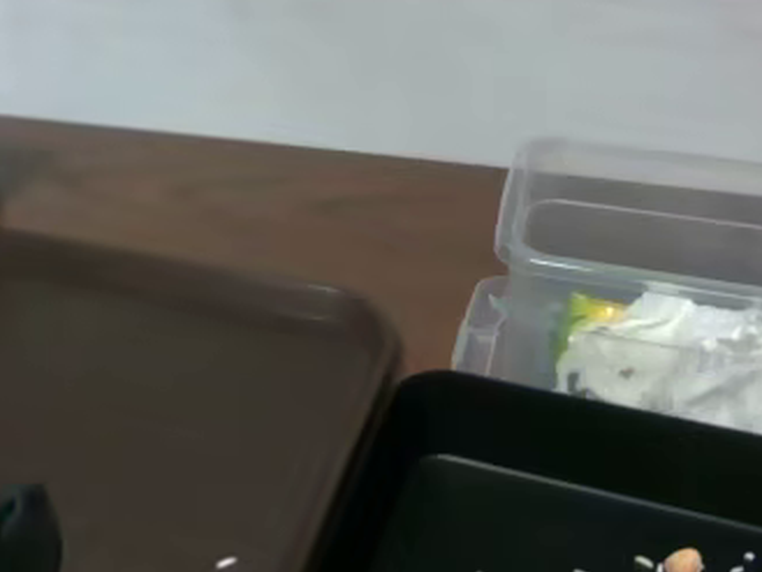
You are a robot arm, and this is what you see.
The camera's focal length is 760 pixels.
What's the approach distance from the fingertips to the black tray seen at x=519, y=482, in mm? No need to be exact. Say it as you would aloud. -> One hundred eighty-five millimetres
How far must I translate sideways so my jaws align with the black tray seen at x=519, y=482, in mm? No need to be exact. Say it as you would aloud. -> Right forty-five millimetres
